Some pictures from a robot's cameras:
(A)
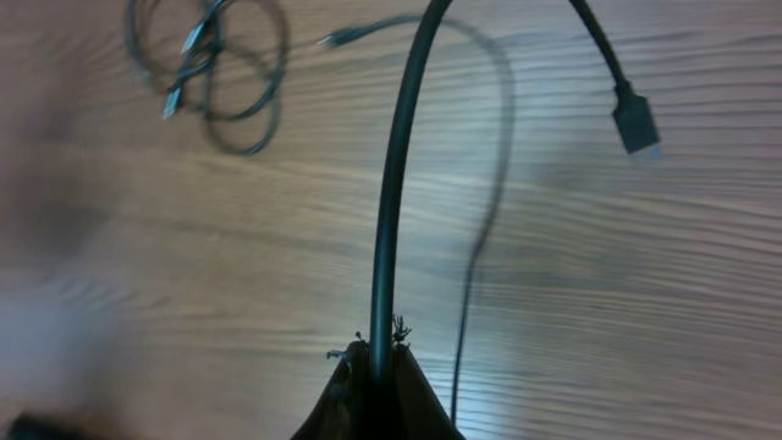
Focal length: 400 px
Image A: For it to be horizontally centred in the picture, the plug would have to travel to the left.
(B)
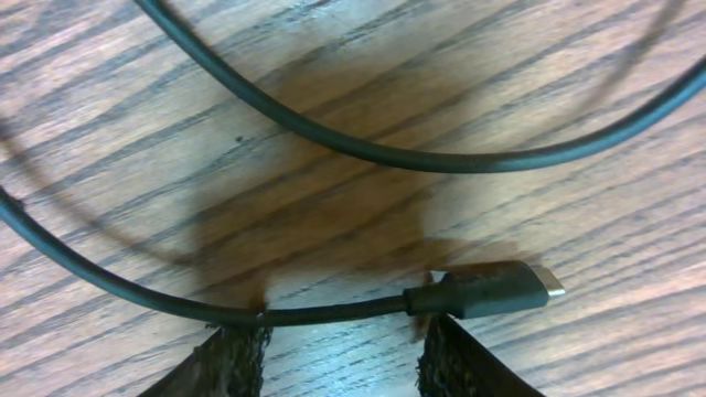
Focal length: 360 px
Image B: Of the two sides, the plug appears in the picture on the right.
